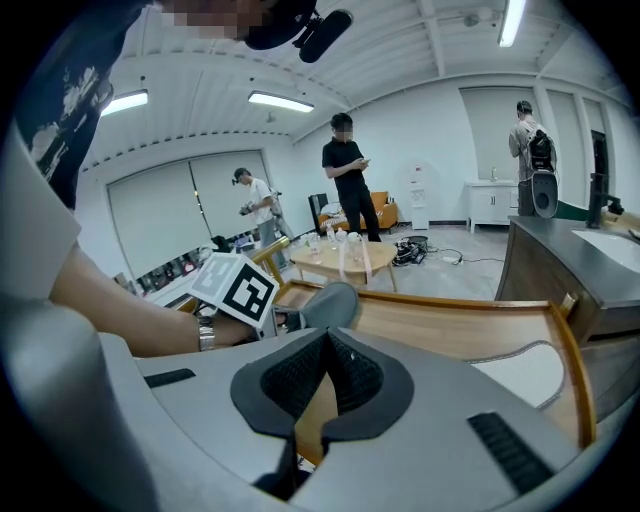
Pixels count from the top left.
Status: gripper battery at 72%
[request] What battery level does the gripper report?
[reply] 72%
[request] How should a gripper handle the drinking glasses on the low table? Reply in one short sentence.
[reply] Grip them gently and keep them upright so they don't tip or break.
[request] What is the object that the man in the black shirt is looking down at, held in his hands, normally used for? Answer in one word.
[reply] Communication
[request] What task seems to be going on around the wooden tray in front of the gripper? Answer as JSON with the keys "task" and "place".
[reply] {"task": "handling footwear", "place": "wooden tray"}
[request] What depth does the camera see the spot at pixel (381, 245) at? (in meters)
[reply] 1.15 metres
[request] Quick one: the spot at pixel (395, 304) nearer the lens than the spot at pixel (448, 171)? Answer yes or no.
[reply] Yes
